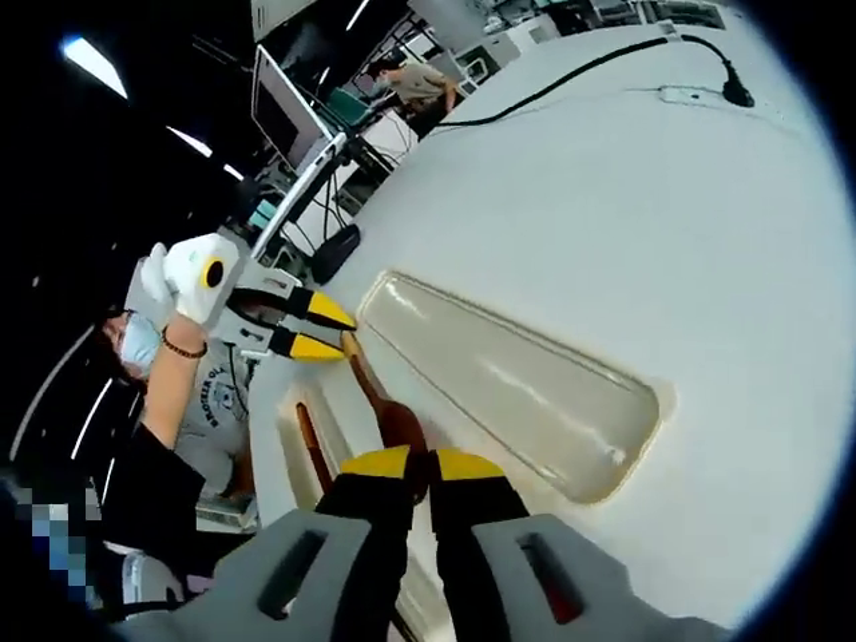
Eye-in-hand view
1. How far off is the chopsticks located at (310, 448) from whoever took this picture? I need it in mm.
Close to 194mm.
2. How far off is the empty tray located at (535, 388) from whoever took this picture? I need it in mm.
Close to 115mm.
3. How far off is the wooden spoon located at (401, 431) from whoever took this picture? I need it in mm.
Close to 137mm.
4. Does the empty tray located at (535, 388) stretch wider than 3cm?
Yes.
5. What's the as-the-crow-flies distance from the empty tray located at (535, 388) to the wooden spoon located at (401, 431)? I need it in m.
My estimate is 0.070m.
